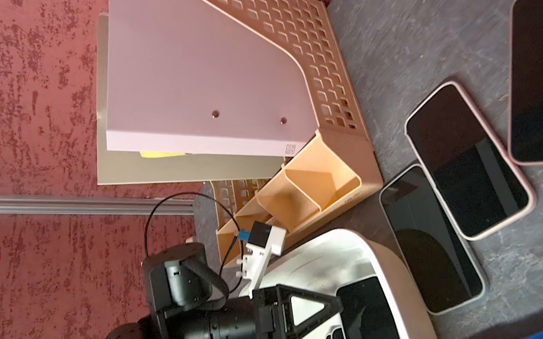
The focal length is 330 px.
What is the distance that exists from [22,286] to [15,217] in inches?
6.44

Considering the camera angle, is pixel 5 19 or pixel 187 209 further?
pixel 187 209

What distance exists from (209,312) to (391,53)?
382 mm

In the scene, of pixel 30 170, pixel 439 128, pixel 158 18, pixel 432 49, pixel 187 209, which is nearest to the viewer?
pixel 439 128

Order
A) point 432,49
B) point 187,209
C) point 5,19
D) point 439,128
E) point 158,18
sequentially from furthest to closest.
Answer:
point 187,209 → point 5,19 → point 158,18 → point 432,49 → point 439,128

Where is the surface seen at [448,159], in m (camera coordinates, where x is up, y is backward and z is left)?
(0.010, -0.339, -0.190)

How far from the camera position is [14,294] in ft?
2.610

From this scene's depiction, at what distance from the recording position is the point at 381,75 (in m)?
0.442

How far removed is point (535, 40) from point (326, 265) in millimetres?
344

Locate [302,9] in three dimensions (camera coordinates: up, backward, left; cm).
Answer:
(22.3, -51.1, -4.9)

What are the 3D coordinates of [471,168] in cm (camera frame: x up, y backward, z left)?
(0.1, -31.7, -20.2)

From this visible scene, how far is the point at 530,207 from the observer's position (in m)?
0.271

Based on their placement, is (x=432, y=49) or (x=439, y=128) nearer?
(x=439, y=128)

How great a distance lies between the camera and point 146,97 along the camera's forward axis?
380mm

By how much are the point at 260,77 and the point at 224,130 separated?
3.64 inches

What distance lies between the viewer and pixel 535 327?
26.6 cm

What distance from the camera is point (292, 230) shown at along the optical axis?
51.3 centimetres

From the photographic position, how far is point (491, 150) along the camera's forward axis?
0.303 meters

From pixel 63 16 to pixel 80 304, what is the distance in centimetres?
63.0

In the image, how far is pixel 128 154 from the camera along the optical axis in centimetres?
42.9

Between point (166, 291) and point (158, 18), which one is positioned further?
point (158, 18)

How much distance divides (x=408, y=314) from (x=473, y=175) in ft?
0.474

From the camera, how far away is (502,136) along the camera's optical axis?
1.000 ft
